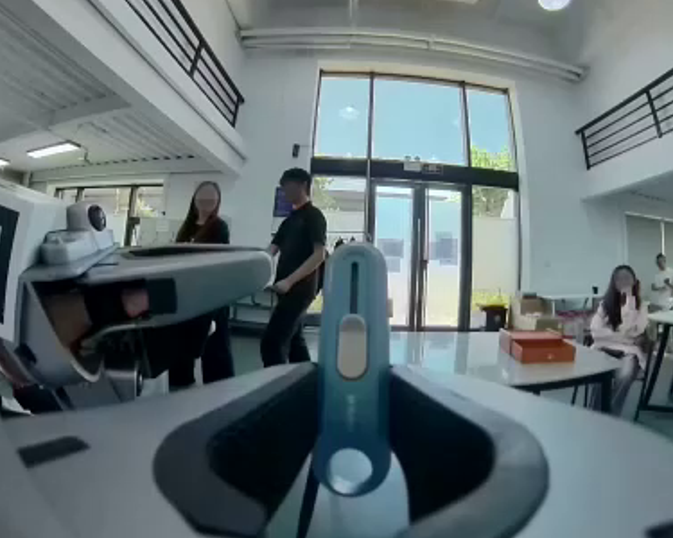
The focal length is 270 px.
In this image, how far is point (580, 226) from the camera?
11.151 feet

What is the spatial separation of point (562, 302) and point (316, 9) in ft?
20.00

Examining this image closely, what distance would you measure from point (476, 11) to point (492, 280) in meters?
4.72

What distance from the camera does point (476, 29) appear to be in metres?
3.20

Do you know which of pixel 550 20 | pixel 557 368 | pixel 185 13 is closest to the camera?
pixel 557 368

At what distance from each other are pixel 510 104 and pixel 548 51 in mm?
1390

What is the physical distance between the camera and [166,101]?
1.93 metres

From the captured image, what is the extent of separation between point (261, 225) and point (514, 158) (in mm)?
4181

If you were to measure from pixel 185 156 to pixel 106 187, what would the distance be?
2.02 meters

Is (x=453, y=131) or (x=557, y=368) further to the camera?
(x=453, y=131)

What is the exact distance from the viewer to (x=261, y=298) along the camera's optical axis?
3649 mm

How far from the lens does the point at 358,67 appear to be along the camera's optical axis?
3.71 meters

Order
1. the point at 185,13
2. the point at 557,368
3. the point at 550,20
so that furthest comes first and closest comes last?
the point at 550,20 → the point at 185,13 → the point at 557,368

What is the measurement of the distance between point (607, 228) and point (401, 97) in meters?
4.24

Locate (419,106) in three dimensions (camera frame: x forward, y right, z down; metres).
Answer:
(3.838, 1.335, -2.652)

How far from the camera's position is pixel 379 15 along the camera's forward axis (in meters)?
3.27

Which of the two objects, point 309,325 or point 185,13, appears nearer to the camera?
point 185,13

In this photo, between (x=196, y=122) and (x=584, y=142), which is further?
(x=584, y=142)

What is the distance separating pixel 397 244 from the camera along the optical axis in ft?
12.91

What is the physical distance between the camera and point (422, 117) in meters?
3.84

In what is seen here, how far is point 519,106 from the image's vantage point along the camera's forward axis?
3.40 m

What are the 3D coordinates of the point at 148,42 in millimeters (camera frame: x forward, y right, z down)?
(1449, -1509, -1695)

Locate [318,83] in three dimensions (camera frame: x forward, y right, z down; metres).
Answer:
(3.684, -0.323, -2.900)
